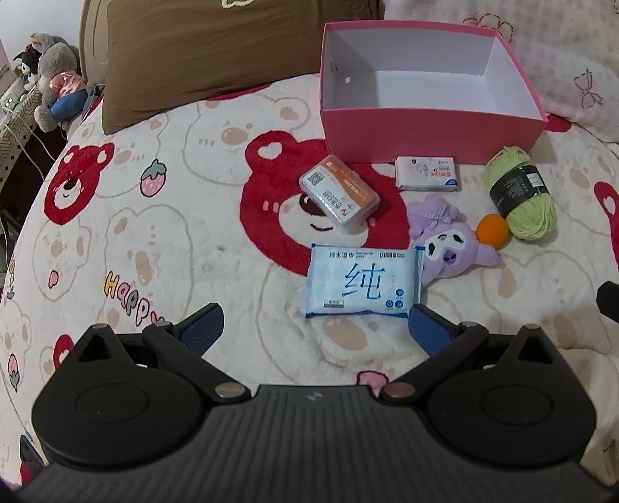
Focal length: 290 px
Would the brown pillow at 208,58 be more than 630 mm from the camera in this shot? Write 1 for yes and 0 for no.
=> 0
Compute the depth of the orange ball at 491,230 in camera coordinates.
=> 282 mm
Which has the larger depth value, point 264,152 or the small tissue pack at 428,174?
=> Point 264,152
